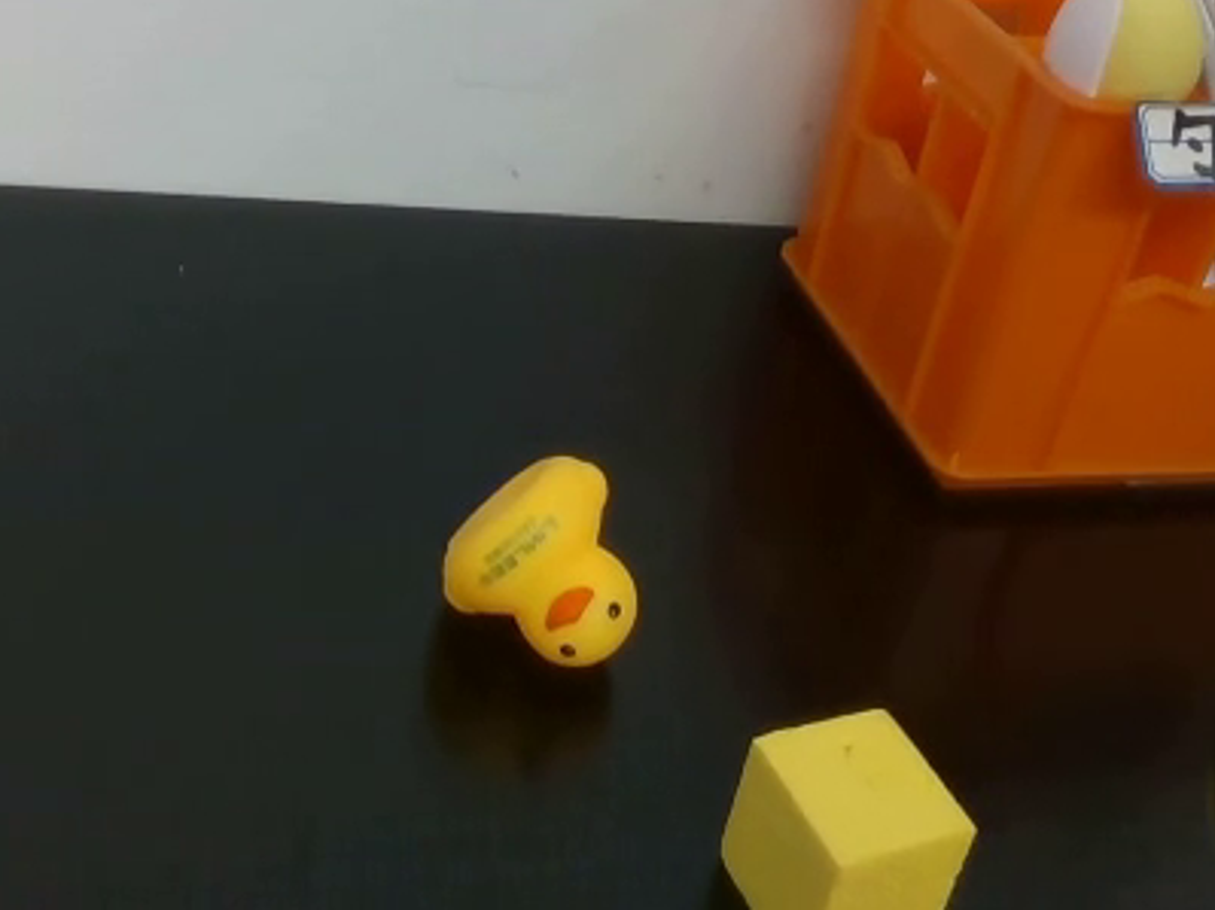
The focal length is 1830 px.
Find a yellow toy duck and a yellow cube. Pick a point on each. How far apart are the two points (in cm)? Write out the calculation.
Yellow toy duck: pixel (546, 567), depth ≈ 44.9 cm
Yellow cube: pixel (851, 820), depth ≈ 38.8 cm
Gap in the image plane ≈ 7.9 cm
Depth gap = 44.9 - 38.8 = 6.1 cm
Total distance = √(gap in the image plane² + depth gap²) = √(7.9² + 6.1²) = 10.0 cm
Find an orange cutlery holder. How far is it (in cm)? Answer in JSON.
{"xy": [1128, 333], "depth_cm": 55.1}
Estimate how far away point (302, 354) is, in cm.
56.0
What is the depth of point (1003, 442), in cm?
56.2
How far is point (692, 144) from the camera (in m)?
0.674
